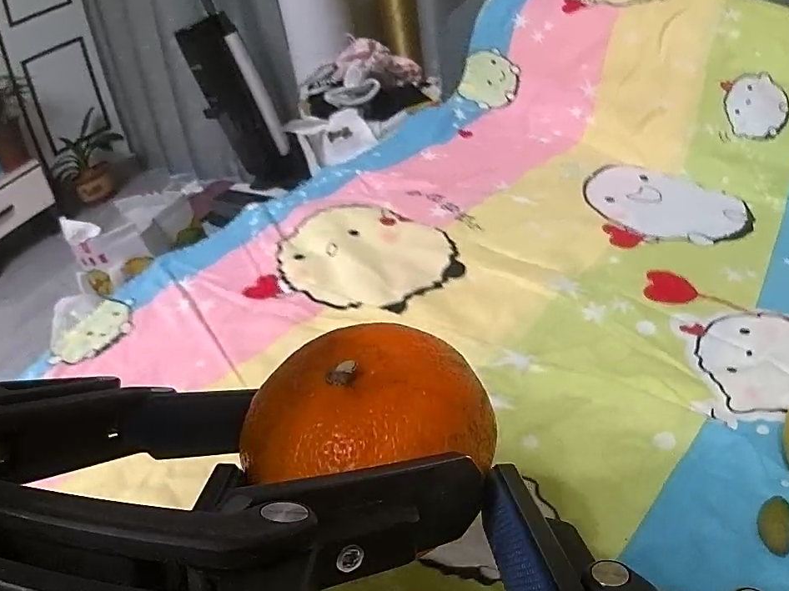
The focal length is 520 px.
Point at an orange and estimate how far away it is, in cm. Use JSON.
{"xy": [366, 393], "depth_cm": 10.9}
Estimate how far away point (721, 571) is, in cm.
16.4
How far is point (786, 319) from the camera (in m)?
0.26
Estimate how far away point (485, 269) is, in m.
0.36
